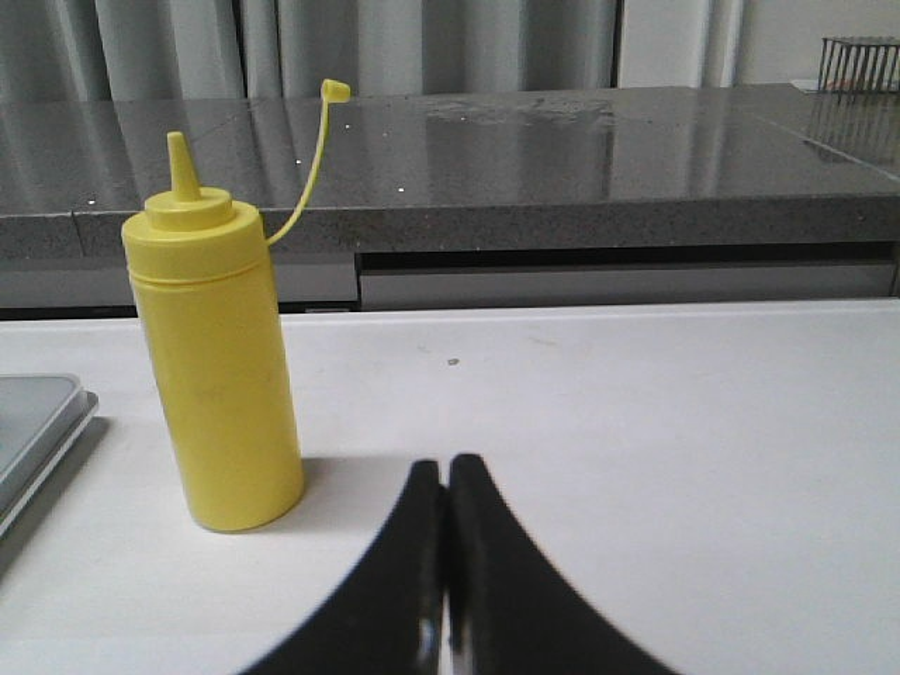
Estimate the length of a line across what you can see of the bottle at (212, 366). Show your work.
Actual span ≈ 17.8 cm
Edge pixels: (202, 187), (223, 531)
Span in the image = √((223 − 202)² + (531 − 187)²) = 345 px
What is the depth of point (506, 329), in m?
0.567
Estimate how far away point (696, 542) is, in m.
0.355
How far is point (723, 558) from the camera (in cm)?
34.5
